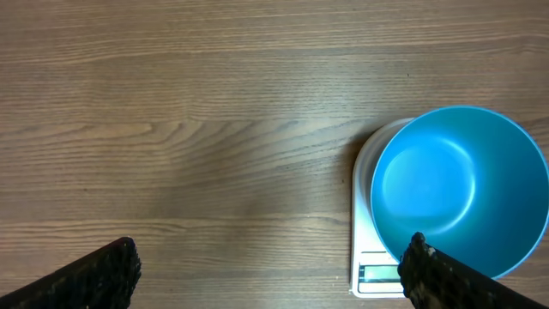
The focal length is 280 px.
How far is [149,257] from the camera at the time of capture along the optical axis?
1.172 ft

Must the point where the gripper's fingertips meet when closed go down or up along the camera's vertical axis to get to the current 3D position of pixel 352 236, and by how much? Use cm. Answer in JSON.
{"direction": "down", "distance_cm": 6.7}

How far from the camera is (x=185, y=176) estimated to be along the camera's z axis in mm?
356

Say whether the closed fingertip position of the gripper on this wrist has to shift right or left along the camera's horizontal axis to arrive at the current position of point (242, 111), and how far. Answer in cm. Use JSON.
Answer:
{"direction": "left", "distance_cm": 4.1}

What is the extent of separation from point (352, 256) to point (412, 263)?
0.268m

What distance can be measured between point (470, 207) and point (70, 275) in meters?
0.371

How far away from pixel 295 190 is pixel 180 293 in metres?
0.200

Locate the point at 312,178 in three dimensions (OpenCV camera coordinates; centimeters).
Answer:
(4.7, 2.9, 35.7)

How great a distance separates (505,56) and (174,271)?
509 millimetres

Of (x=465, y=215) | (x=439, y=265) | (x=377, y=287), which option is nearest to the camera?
(x=439, y=265)

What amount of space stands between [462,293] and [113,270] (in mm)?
95

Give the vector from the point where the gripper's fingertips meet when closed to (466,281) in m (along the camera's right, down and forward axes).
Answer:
(0.048, -0.003, -0.028)

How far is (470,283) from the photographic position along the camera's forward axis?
0.218 ft

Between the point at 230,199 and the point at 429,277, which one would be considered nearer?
the point at 429,277

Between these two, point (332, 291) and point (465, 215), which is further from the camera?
point (332, 291)

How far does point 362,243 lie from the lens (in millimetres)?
337

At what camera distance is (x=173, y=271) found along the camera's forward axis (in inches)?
14.08

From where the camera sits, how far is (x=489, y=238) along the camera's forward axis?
28.7 centimetres

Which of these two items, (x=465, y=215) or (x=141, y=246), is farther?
(x=141, y=246)

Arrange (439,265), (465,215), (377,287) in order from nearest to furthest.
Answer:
1. (439,265)
2. (465,215)
3. (377,287)

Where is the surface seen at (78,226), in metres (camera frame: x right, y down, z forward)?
(-0.255, 0.092, 0.356)

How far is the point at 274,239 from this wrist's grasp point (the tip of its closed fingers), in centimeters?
27.3

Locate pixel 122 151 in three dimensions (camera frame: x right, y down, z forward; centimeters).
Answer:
(-19.7, -0.5, 35.5)

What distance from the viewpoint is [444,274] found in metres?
0.076

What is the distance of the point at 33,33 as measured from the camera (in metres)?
0.353

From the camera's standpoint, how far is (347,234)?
1.174 ft

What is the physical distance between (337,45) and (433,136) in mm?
161
